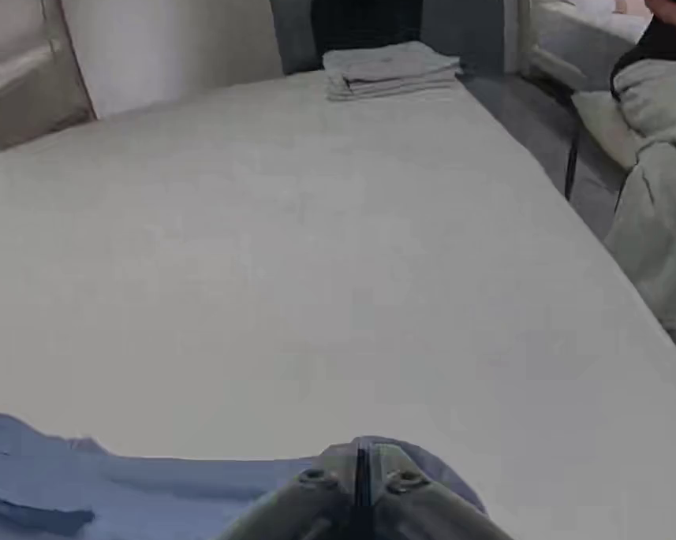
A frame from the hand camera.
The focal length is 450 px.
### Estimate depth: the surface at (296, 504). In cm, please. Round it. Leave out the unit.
8

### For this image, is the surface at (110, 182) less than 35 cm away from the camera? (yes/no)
No.

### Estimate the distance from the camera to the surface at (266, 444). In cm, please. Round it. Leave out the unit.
33

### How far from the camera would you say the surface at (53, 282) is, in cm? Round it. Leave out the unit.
56

